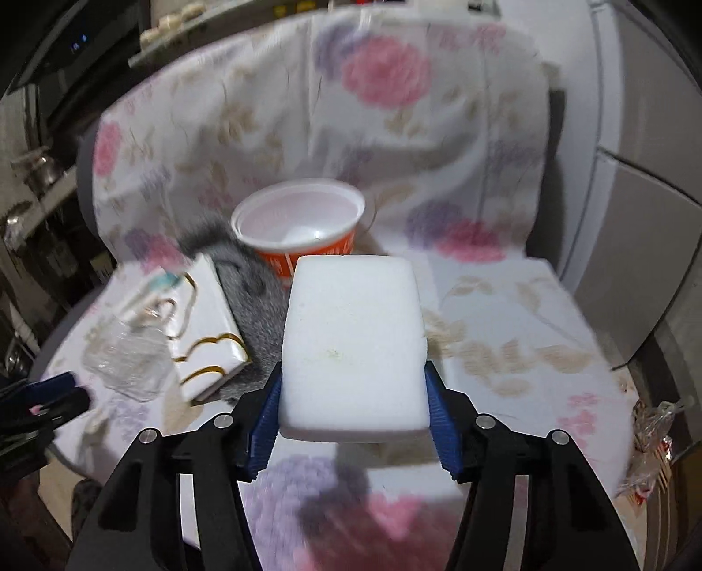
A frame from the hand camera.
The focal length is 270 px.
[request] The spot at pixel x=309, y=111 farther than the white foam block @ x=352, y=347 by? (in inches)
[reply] 6.5
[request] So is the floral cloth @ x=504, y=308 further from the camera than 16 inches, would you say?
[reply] Nope.
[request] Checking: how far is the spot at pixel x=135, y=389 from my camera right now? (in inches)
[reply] 7.3
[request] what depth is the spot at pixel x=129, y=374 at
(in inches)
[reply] 7.8
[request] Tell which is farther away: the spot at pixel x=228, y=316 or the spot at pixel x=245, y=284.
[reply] spot at pixel x=245, y=284
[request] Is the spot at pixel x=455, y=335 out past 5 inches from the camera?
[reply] Yep.
